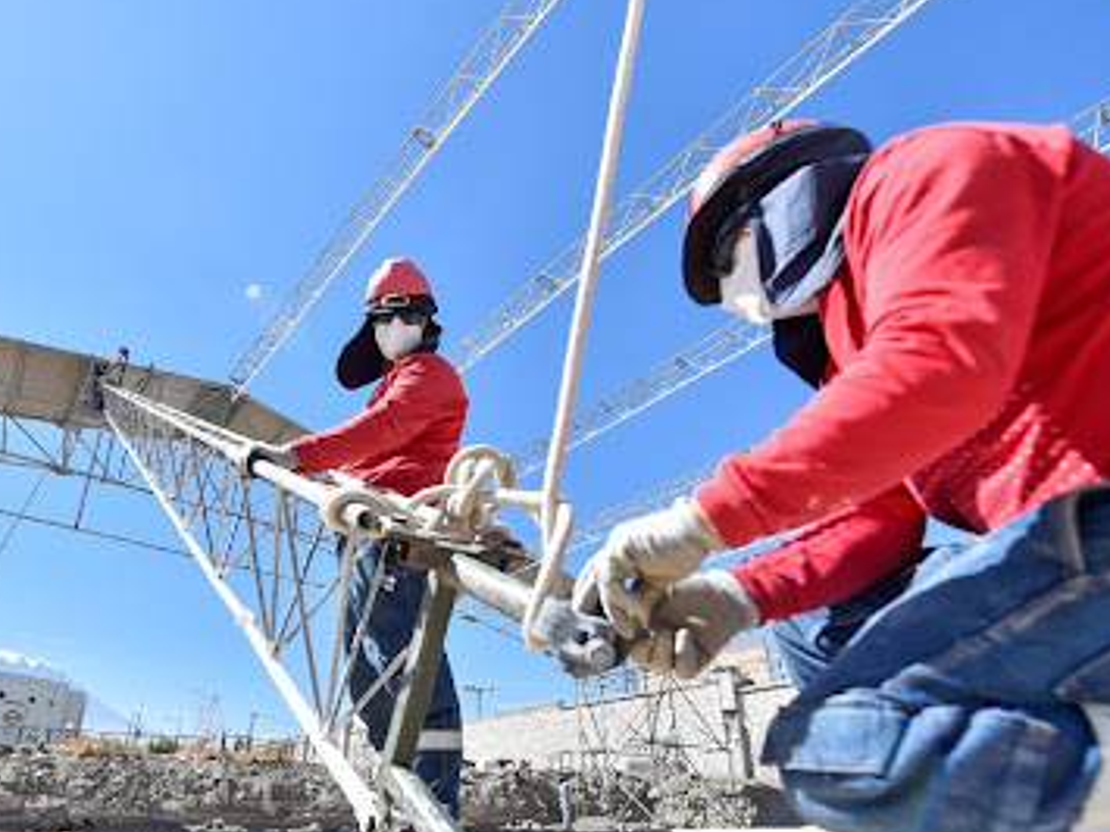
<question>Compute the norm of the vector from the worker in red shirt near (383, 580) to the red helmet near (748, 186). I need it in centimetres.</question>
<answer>128.6 cm</answer>
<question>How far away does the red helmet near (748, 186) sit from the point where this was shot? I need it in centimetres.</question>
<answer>112.4 cm</answer>
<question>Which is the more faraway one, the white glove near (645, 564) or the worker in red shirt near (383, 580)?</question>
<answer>The worker in red shirt</answer>
